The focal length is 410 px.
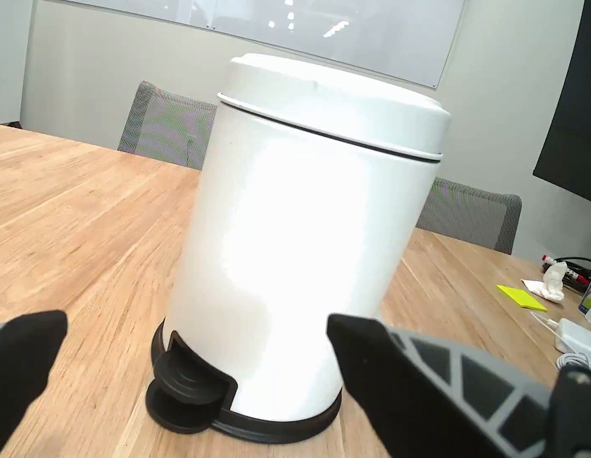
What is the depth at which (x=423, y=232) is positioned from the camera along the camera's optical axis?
109.4cm

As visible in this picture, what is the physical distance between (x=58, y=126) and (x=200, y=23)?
50.76 inches

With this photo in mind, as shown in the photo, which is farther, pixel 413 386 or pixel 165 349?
pixel 165 349

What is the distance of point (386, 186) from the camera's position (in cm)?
25.4

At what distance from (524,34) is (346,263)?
1.99 metres

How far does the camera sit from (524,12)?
1.79 m

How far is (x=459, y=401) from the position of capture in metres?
0.07

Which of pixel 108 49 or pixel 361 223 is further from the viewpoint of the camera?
pixel 108 49

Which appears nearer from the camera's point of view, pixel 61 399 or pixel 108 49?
pixel 61 399

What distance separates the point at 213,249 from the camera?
11.08 inches

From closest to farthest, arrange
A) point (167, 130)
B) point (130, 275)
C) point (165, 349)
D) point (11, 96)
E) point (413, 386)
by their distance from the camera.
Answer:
1. point (413, 386)
2. point (165, 349)
3. point (130, 275)
4. point (167, 130)
5. point (11, 96)

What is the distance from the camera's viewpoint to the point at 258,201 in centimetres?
25.6

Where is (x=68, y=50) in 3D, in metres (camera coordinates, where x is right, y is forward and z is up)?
(-1.545, 2.487, 1.270)

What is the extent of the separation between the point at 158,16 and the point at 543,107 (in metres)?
2.23

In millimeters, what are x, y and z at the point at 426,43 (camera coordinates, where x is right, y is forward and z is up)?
(832, 2546, 1135)

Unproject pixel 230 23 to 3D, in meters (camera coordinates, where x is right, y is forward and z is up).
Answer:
(-0.378, 2.484, 1.326)

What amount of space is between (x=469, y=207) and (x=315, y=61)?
1714 millimetres

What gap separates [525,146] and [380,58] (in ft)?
4.11

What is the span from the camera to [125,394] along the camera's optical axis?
300 mm

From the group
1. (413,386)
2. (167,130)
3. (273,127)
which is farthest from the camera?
(167,130)

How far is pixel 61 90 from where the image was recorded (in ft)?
8.45

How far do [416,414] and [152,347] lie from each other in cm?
32.1

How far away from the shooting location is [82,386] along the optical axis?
0.29m
